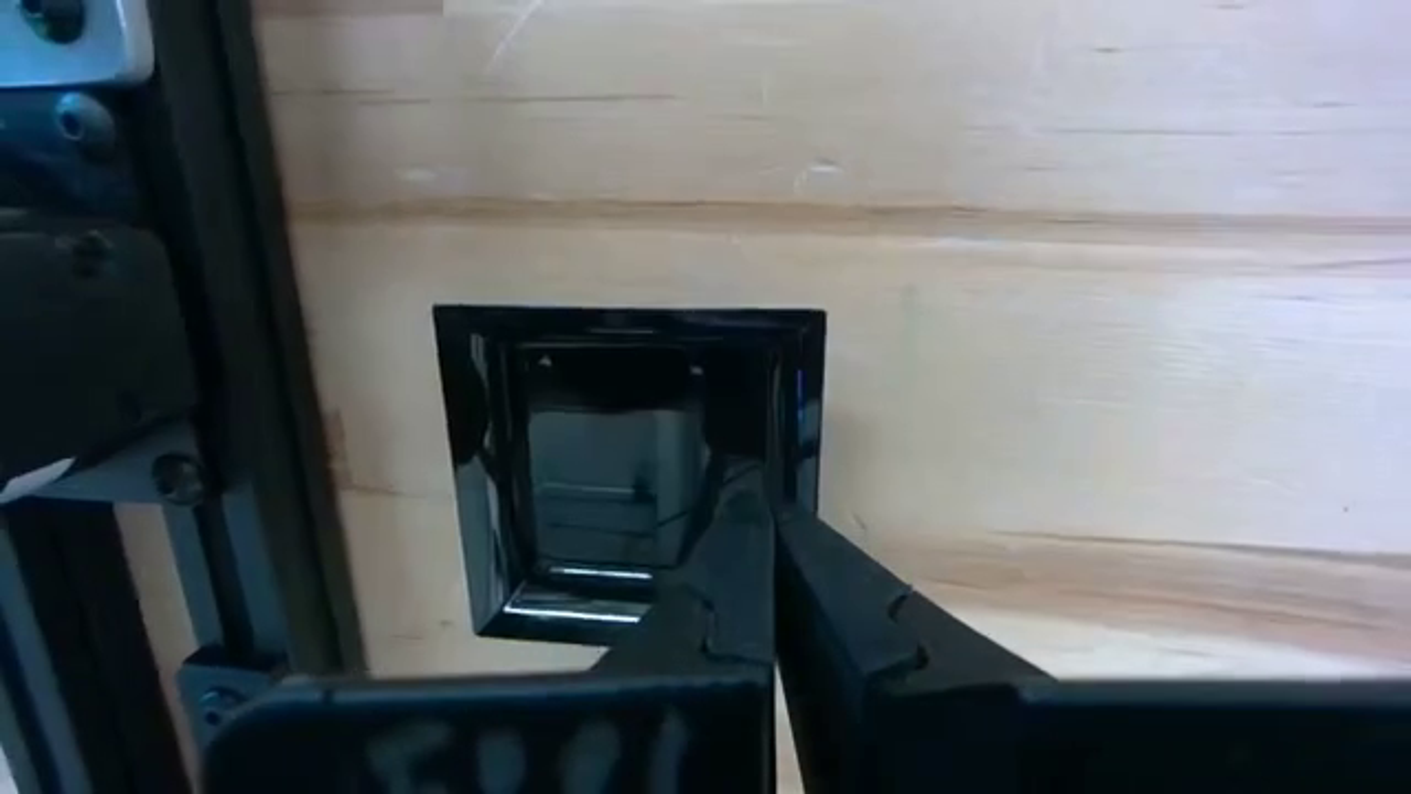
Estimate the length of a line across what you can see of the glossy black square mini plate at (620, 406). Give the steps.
Actual span: about 6.7 cm
Opposite edges: (456, 474), (817, 477)
Span in pixels = sqrt((817 - 456)^2 + (477 - 474)^2) = 361 px
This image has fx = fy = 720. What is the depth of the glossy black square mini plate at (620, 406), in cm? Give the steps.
Depth = focal length * actual span / span in pixels = 720 * 6.7 / 361 = 13.4 cm
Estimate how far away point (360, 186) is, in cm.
12.8
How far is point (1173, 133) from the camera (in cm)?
10.6
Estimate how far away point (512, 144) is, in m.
0.122
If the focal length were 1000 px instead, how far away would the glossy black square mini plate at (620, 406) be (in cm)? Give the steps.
Depth = focal length * actual span / span in pixels = 1000 * 6.7 / 361 = 18.6 cm
